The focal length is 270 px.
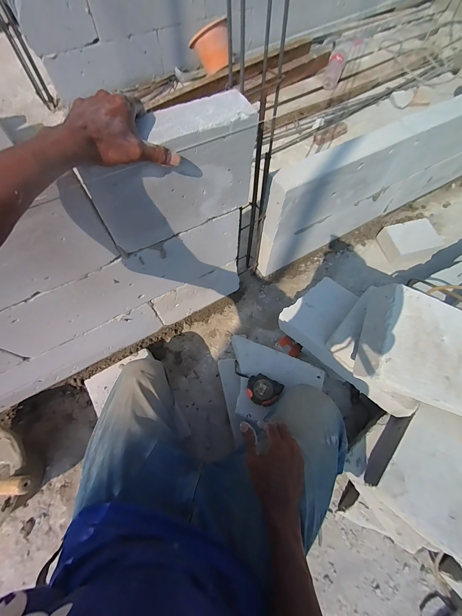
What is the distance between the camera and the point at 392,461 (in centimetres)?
58.2

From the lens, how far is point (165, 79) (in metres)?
1.476

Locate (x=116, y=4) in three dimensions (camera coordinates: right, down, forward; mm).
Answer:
(-512, -1358, 1188)

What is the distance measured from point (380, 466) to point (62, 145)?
81.4 centimetres

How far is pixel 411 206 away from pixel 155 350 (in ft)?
4.021

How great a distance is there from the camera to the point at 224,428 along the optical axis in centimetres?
79.1

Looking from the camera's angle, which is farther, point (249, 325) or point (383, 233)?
point (383, 233)

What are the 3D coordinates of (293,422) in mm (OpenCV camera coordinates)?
(132, 240, 558)

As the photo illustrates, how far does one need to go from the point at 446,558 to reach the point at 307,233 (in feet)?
2.993

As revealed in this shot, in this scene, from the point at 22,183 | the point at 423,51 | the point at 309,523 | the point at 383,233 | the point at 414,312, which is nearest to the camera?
the point at 22,183

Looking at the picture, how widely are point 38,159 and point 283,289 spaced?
0.834 meters

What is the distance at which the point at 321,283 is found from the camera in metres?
0.762

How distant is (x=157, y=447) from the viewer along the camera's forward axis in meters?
0.548

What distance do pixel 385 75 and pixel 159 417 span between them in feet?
6.691

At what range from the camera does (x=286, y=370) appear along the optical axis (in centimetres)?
73.7

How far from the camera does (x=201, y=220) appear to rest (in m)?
0.572

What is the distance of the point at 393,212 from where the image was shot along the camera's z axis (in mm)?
1138

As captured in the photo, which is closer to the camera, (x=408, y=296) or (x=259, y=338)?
(x=408, y=296)

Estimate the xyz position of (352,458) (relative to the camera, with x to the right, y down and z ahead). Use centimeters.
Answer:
(29.3, 36.5, 64.3)

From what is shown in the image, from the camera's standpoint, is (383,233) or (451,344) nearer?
(451,344)

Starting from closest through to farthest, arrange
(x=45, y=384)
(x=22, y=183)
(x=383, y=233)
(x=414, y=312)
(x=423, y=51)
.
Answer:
(x=22, y=183)
(x=414, y=312)
(x=45, y=384)
(x=383, y=233)
(x=423, y=51)

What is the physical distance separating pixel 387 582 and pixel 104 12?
2.272m

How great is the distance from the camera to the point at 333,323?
0.702m
